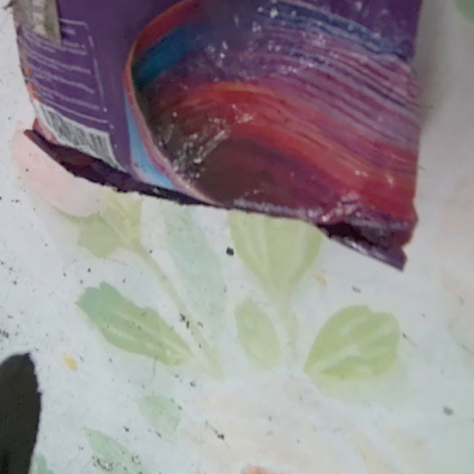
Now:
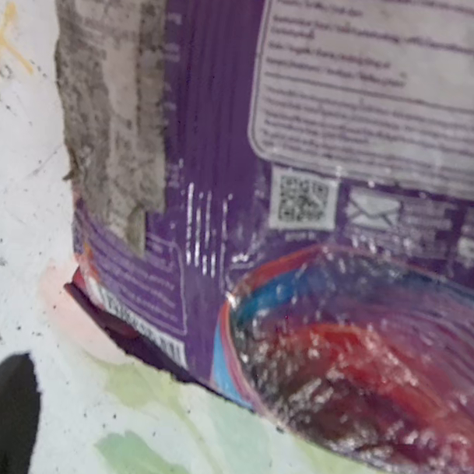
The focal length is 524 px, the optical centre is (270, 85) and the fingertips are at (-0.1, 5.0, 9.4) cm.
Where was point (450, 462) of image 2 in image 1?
[341, 202]
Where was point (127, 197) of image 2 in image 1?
out of view
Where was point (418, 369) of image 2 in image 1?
[302, 111]
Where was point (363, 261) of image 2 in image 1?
out of view
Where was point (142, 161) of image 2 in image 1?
out of view
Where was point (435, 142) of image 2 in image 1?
out of view
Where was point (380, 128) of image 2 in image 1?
out of view
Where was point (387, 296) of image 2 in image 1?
[263, 34]
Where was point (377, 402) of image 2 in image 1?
[273, 154]
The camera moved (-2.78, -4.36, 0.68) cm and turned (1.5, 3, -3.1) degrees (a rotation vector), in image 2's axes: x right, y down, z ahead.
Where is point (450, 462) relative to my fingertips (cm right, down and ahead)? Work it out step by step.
Match in image 1: (341, 202)
Lens distortion: small
Corrected for the turn = (341, 202) rotated by (-1.5, -3, 3.1) degrees = (307, 219)
Shift in y = 219 - 462 = -243 px
Pixels from centre = 219 - 85 = 134 px
Depth = (focal length * move down - pixels from centre * move ahead) / shift = (524 * (-4.36) - 134 * 0.68) / (-243) = (-2284.64 - 91.12) / (-243) = -2375.76 / (-243) = 9.8 cm
Right of the camera ≈ 3.4 cm
Down from the camera ≈ 6.6 cm
Offset = (right, down, depth) - fingertips = (3.4, 6.6, 9.8) - (-0.1, 5.0, 9.4) = (3.5, 1.6, 0.4) cm
Between the fingers? maybe
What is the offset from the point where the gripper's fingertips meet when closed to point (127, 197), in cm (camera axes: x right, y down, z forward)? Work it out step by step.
Match in image 1: out of view, so can't triangulate
Estimated depth ≈ 11.2 cm
Right of the camera ≈ -3.1 cm
Down from the camera ≈ 2.2 cm
Offset = (right, down, depth) - fingertips = (-3.1, 2.2, 11.2) - (-0.1, 5.0, 9.4) = (-3.0, -2.8, 1.8) cm
Between the fingers? no
